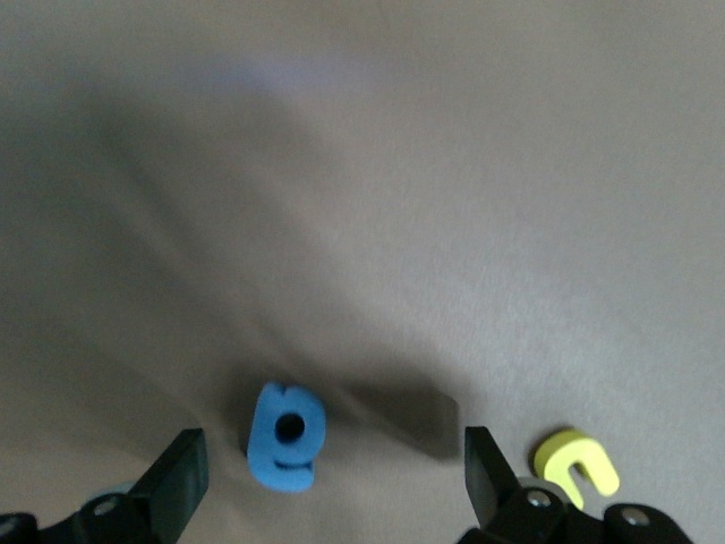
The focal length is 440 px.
Q1. i need the depth for the blue letter @ (286, 435)
Give it in cm. A rough figure will do. Don't use digits.
A1. Fifteen centimetres

Q2. What depth does the camera see the surface at (689, 117) at? Give it in cm. A rough figure will do. Don't use digits.
A2. Fifteen centimetres

Q3. What's the depth to the surface at (324, 472)? Give it in cm. A rough figure will do. Don't use digits.
A3. Fifteen centimetres

Q4. How far does the camera sit from the surface at (179, 82)? Give it in cm. A rough figure will do. Don't use digits.
A4. Fourteen centimetres

Q5. What's the camera depth reading for the surface at (91, 334)? Give it in cm. A rough figure will do. Don't use digits.
A5. Fourteen centimetres

